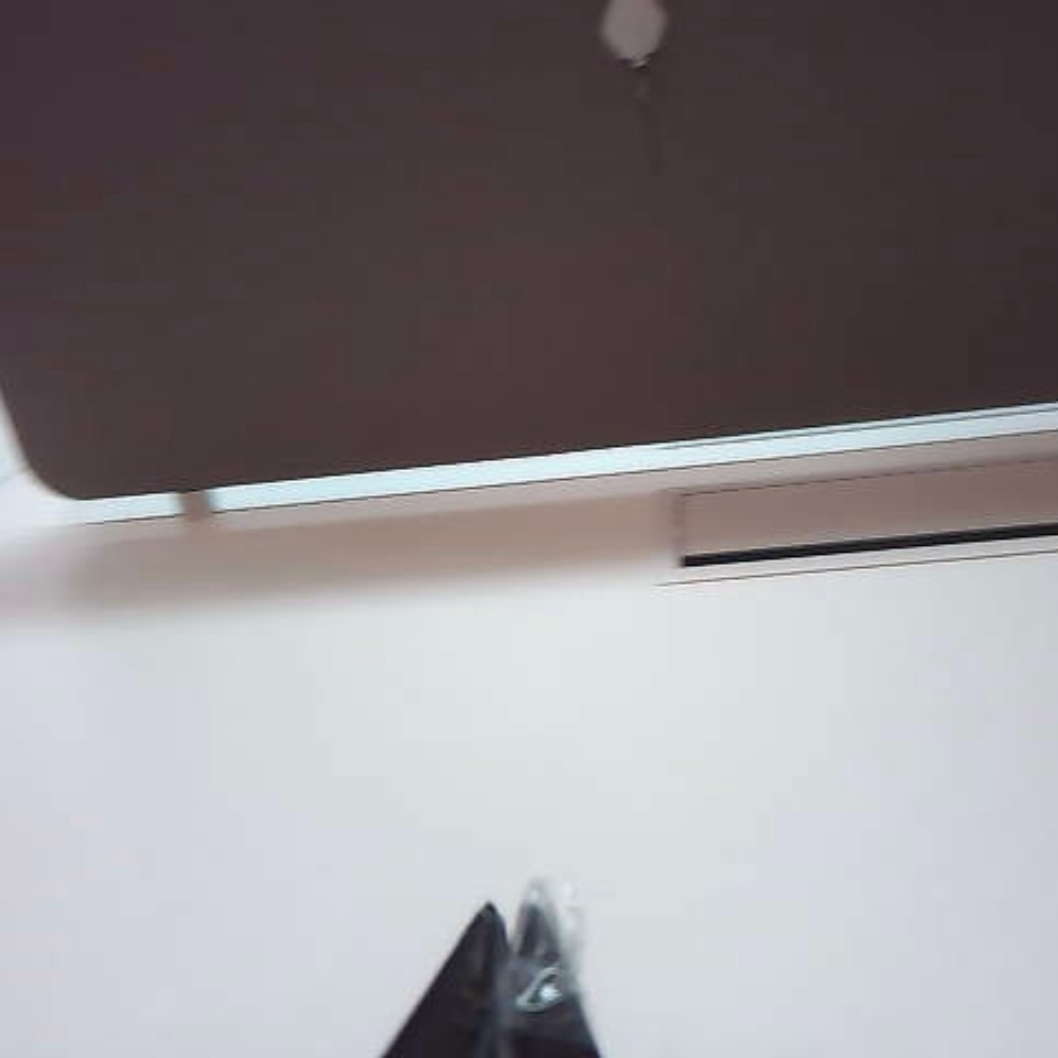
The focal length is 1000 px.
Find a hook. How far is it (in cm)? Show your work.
Position in the image: (635, 36)
Edges: (600, 35), (664, 35)
Apparent size = 664 - 600 = 64 px
Physical size: about 3.3 cm
Depth = focal length * physical size / apparent size = 1000 * 3.3 / 64 = 51.6 cm
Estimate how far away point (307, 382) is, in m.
0.606
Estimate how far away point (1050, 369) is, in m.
0.583
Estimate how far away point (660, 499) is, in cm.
59.7
